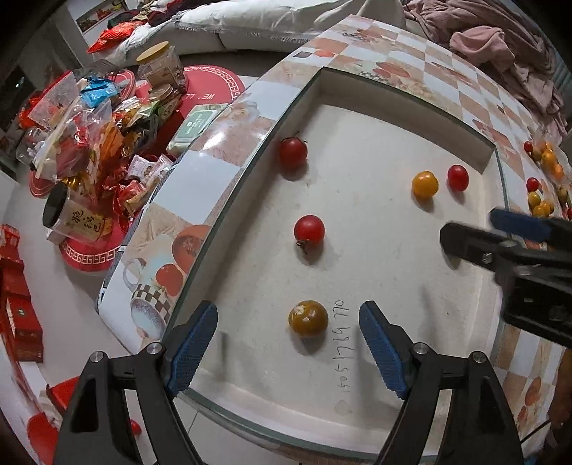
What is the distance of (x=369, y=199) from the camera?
157 millimetres

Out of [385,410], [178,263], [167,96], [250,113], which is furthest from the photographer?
[167,96]

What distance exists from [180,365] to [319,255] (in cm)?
10.7

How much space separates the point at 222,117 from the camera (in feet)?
0.65

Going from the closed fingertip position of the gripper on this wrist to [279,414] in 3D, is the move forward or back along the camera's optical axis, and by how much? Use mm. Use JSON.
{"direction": "back", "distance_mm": 19}

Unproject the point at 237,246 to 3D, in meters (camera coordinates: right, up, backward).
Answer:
(-0.035, -0.002, -0.151)

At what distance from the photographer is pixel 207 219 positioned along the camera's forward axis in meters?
0.17

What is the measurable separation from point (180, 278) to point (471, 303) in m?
0.23

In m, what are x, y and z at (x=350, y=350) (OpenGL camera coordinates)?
(0.040, -0.068, -0.126)

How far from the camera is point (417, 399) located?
0.155ft

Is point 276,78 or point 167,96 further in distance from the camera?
point 167,96

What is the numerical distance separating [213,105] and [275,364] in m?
0.49

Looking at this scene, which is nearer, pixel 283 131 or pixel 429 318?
pixel 429 318

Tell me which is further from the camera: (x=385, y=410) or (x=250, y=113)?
(x=250, y=113)

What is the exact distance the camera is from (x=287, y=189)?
163 millimetres

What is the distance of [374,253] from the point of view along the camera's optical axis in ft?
0.47

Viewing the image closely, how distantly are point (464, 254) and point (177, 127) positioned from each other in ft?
1.77

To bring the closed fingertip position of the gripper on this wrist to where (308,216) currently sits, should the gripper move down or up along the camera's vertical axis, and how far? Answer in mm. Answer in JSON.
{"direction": "up", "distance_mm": 52}

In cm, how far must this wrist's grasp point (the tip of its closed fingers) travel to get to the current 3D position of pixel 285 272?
2.1

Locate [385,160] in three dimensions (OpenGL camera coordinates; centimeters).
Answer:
(8.4, 7.2, -16.9)

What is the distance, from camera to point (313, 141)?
0.18 meters

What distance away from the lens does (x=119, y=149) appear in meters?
0.33

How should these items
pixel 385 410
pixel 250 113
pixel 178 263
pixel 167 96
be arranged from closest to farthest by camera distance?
pixel 385 410 < pixel 178 263 < pixel 250 113 < pixel 167 96

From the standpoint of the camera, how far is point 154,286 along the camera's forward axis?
0.491 ft

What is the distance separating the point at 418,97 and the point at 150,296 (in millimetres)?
305

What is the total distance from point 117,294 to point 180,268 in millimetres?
75

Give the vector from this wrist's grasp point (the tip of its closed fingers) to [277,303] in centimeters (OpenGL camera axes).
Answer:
(-0.7, -0.3, -0.8)
